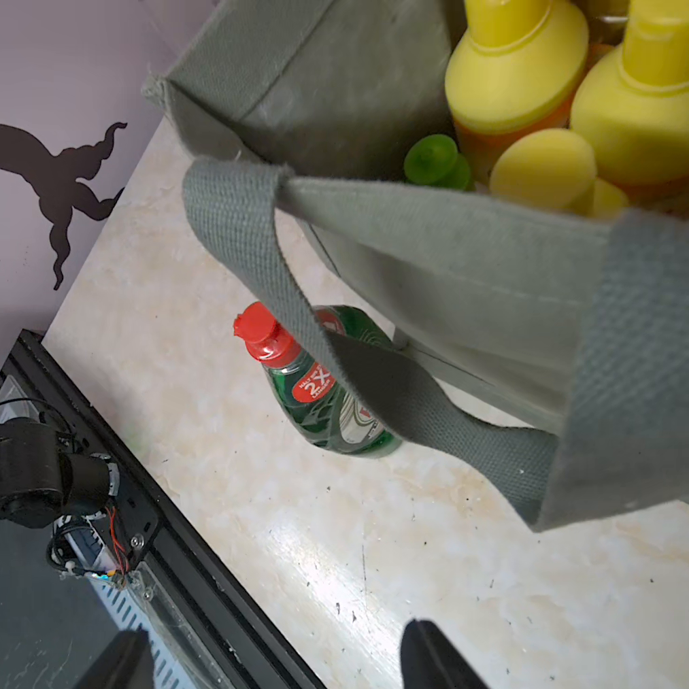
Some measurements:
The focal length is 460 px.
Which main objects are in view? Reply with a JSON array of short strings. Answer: ["grey fabric bag", "green bottle with a red cap", "yellow-topped bottles", "green cap", "black gripper fingers", "black metal frame with wiring", "dark wall decal"]
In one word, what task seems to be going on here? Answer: Bagging
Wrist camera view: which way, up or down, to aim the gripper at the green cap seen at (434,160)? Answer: Up.
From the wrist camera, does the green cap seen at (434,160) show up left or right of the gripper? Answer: Right.
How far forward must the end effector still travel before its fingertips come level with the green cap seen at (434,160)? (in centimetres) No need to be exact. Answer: Approx. 17 cm.
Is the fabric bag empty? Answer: No, it isn't empty.
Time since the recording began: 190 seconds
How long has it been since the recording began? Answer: 190 seconds
